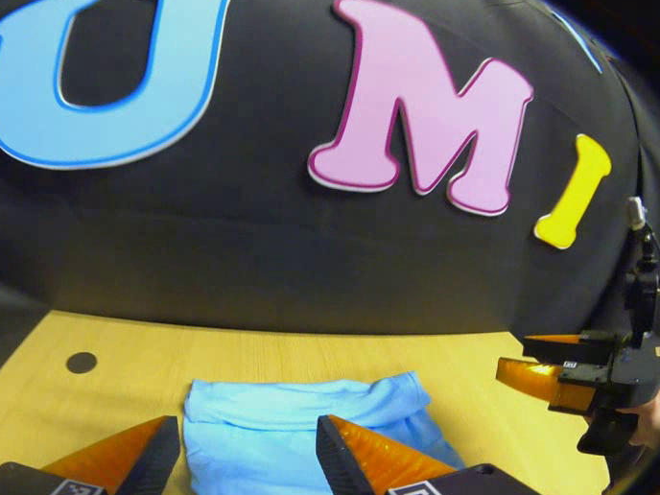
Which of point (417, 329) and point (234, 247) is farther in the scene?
point (417, 329)

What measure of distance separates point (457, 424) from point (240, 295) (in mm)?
431

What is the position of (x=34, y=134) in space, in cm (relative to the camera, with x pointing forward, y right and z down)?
(20.1, -30.7, -16.4)

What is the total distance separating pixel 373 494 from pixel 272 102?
34.5cm

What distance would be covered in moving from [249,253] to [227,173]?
132 mm

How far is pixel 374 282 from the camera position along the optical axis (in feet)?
1.62

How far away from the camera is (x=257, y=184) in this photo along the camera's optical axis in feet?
1.11

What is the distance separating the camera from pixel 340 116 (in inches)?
12.36

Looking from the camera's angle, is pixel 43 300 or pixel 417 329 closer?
pixel 43 300

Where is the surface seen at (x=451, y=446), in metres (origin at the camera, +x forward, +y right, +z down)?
(0.344, 0.206, 0.316)

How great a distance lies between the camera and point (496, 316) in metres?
0.66

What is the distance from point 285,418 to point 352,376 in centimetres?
16.0

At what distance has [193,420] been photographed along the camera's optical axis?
1.000ft

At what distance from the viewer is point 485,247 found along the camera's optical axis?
499 millimetres

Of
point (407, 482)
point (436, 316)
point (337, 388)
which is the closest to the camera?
point (407, 482)

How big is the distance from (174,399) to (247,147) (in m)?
0.38

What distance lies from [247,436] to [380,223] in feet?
1.17

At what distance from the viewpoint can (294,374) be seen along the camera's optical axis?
455mm

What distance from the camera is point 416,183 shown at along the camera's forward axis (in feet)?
1.27

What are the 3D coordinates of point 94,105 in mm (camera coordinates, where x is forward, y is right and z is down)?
(217, -223, -181)

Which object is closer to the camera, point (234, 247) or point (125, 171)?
point (125, 171)

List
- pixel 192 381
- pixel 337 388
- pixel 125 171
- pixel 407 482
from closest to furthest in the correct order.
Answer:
pixel 407 482
pixel 125 171
pixel 192 381
pixel 337 388

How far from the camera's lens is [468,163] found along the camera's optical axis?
0.39 meters
